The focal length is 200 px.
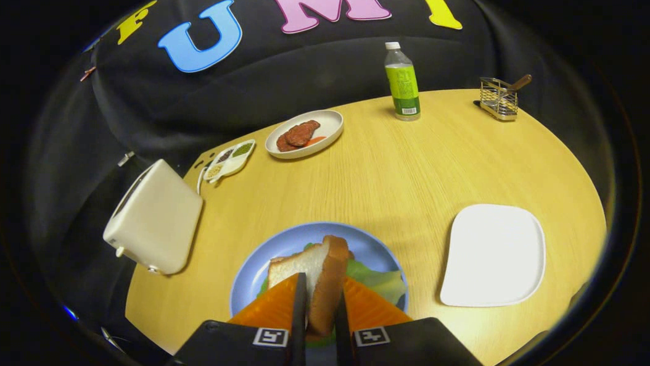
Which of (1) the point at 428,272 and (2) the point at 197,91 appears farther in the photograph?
(2) the point at 197,91

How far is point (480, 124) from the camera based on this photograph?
0.337 meters

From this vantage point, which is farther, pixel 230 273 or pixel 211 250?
pixel 211 250

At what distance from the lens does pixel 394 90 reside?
38.2 cm

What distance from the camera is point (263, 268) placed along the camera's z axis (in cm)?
22.6

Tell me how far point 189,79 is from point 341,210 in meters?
0.750

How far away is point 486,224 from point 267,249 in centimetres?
28.3

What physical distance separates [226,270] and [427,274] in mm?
277

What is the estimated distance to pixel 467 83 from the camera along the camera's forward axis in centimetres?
53.0

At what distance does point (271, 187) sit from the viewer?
382 millimetres

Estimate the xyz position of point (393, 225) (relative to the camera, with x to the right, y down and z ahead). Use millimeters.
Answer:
(87, 61, 240)

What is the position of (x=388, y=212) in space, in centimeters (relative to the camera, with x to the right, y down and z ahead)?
(8.6, 4.4, 25.8)

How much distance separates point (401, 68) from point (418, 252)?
0.385 m

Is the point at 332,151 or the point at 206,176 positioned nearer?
the point at 332,151

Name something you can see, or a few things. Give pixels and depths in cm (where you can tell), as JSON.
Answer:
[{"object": "blue plate", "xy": [292, 247], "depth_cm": 24.3}, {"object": "greens", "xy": [377, 281]}]

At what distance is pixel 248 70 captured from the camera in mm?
535

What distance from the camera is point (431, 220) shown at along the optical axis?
0.747ft

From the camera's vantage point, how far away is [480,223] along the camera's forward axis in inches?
7.57
